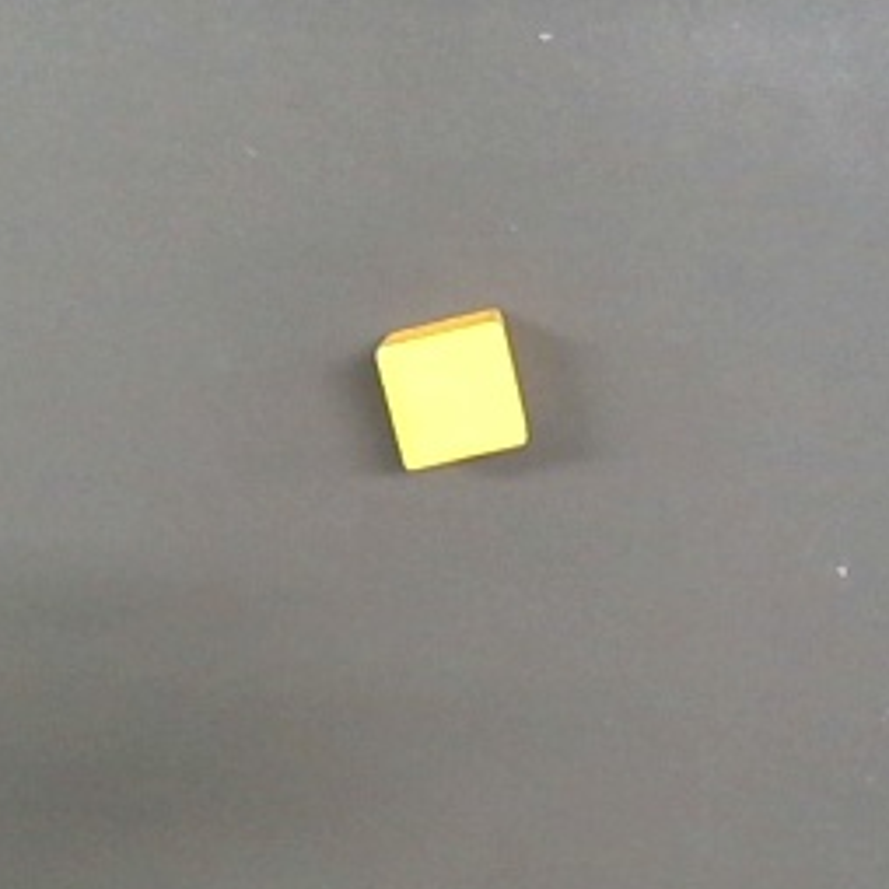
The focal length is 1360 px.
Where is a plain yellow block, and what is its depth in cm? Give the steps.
Position in the image: (449, 372)
Edges: (436, 325), (466, 458)
Size in the image = √((466 - 436)² + (458 - 325)²) = 136 px
True size ≈ 5.3 cm
Distance from the camera = focal length · true size / size in the image = 1360 · 5.3 / 136 = 53.0 cm
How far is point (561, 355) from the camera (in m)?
0.575
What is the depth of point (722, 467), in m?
0.588
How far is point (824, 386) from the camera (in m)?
0.577
